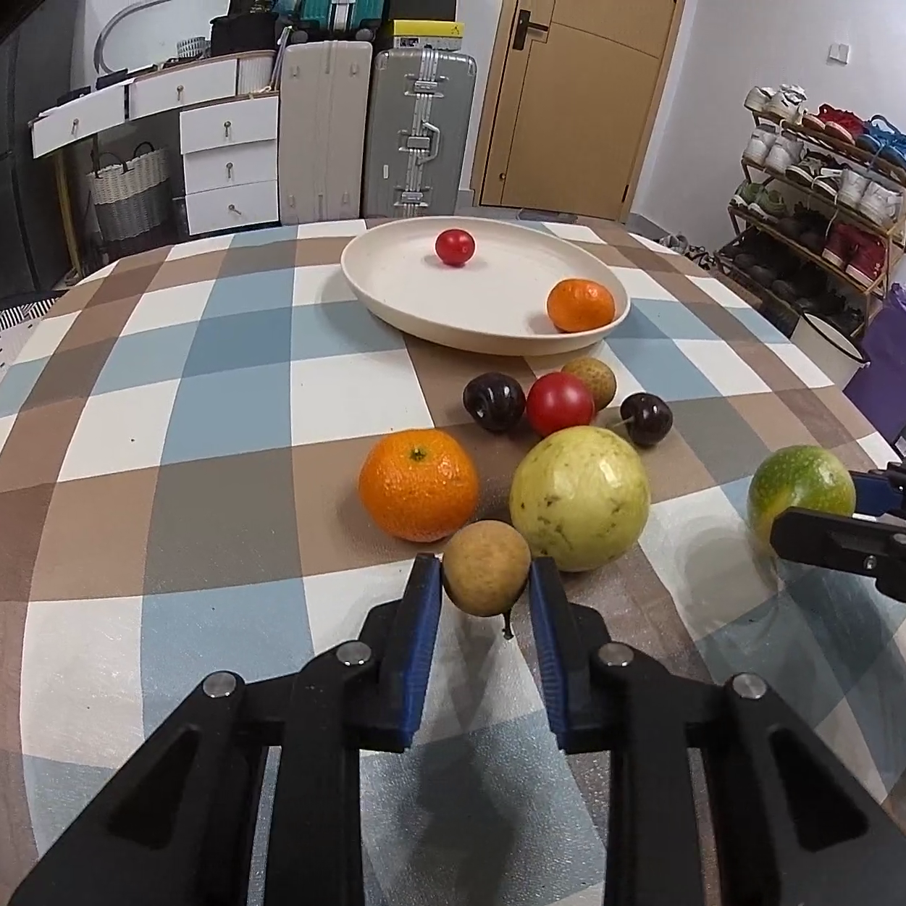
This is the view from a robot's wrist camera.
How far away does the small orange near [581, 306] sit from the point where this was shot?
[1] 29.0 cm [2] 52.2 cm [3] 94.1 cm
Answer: [1] 29.0 cm
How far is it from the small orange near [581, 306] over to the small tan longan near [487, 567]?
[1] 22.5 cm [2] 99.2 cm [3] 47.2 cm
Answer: [1] 22.5 cm
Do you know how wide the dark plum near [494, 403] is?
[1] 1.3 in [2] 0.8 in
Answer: [1] 1.3 in
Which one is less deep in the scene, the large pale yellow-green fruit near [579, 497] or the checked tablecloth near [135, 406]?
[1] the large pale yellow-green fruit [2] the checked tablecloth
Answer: [1] the large pale yellow-green fruit
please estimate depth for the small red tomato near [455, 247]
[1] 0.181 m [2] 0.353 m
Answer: [2] 0.353 m
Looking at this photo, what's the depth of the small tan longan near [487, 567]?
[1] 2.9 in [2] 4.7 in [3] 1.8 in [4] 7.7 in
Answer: [2] 4.7 in
